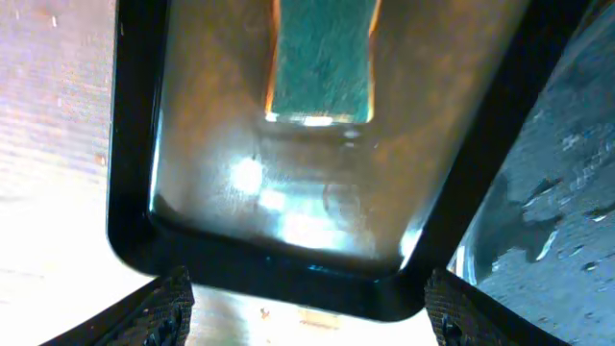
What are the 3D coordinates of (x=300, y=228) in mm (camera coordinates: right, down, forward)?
(-7, 36, 206)

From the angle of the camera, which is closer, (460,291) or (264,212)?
(460,291)

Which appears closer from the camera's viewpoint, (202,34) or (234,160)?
(202,34)

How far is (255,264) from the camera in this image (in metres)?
0.20

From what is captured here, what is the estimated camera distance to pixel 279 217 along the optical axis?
0.20 meters

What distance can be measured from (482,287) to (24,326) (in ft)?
1.16

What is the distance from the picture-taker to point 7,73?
17.1 cm

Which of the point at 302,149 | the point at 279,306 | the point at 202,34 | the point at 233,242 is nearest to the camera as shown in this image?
the point at 202,34

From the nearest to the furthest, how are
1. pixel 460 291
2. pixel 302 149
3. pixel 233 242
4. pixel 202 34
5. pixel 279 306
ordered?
pixel 460 291 < pixel 202 34 < pixel 302 149 < pixel 233 242 < pixel 279 306

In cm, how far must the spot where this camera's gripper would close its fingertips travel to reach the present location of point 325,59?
9.8

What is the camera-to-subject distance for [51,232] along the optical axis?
21.0cm

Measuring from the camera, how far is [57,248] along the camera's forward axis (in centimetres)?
21.5

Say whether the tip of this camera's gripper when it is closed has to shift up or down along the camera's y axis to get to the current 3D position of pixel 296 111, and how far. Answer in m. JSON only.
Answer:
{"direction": "up", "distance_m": 0.064}

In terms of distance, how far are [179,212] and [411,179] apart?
14.9 centimetres

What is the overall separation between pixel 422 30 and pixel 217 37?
0.11 meters

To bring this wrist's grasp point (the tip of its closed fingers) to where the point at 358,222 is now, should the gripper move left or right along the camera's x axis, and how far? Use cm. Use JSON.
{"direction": "right", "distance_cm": 3.3}

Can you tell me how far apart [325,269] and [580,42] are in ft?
0.65

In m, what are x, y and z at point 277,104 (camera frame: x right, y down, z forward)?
(-0.016, -0.033, 0.148)

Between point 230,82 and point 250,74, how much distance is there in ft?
0.04

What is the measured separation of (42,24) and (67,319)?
213mm

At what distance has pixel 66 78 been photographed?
0.17 m

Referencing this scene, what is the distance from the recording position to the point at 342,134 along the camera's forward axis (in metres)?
0.18

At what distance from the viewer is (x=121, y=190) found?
0.16m

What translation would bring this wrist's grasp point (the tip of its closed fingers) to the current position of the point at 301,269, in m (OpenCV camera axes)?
(-0.005, 0.031, 0.117)

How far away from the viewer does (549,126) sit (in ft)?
0.60

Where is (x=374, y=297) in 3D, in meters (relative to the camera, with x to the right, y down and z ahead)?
(0.042, 0.082, 0.207)
